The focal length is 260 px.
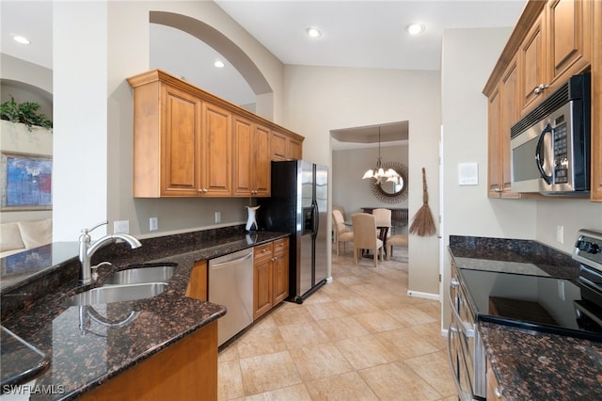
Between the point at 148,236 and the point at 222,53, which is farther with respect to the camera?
the point at 222,53

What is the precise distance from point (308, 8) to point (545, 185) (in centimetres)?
263

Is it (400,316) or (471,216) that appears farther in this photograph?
(400,316)

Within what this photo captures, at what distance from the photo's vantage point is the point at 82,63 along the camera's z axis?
2.06 meters

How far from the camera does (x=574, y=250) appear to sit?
146cm

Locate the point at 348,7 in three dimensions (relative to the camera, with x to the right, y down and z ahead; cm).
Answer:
(46, -186, 254)

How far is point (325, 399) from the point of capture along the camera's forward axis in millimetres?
1778

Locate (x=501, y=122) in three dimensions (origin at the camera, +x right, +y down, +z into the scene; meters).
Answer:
(1.42, -0.55, 1.87)

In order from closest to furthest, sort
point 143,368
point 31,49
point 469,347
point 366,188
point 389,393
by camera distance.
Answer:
point 143,368 < point 469,347 < point 389,393 < point 31,49 < point 366,188

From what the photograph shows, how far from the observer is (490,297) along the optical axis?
3.87ft

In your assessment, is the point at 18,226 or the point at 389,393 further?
the point at 18,226

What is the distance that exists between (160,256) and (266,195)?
4.97 ft

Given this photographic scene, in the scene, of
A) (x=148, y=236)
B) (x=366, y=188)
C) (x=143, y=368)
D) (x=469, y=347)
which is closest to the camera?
(x=143, y=368)

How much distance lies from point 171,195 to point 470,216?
258 cm

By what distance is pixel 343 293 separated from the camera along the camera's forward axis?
3.69m

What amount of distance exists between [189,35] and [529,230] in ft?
13.6

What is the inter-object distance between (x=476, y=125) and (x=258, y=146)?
2.25 meters

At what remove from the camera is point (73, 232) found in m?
2.11

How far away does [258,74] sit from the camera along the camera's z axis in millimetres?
3736

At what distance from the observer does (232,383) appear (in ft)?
6.31

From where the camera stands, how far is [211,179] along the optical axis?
254 centimetres

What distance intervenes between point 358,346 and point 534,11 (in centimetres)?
259

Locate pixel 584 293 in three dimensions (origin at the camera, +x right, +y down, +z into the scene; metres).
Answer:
(1.33, 0.43, 1.23)
